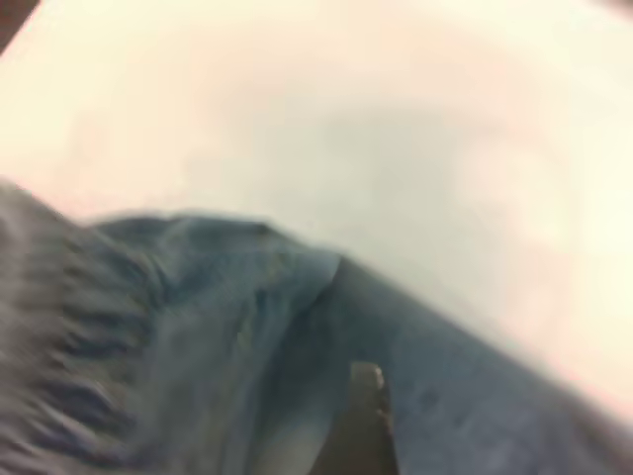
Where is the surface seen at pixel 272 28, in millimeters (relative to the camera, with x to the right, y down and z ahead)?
(-32, -178, 500)

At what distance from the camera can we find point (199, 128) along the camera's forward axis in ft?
1.671

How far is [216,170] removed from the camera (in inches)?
19.24

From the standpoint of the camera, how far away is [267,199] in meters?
0.460

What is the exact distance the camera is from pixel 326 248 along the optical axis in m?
0.424

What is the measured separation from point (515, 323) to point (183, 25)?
389 millimetres

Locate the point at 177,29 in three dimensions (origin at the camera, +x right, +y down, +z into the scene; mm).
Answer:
(-121, -194, 549)

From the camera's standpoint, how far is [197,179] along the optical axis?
1.626ft

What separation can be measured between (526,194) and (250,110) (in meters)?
0.229

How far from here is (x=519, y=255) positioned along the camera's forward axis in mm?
368

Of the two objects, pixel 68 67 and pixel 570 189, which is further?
pixel 68 67

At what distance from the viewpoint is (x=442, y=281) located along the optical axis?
38.4 cm

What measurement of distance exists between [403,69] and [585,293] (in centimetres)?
20.0

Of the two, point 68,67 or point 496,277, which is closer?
point 496,277

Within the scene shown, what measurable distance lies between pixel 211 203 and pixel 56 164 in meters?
0.189

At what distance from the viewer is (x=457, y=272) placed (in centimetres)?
38.2

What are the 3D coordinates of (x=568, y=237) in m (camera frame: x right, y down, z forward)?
(0.152, -0.003, 0.358)

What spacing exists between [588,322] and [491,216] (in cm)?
8.5

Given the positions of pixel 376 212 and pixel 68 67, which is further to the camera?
pixel 68 67

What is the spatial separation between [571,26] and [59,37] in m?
0.488

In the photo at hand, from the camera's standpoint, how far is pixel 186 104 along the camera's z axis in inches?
20.60
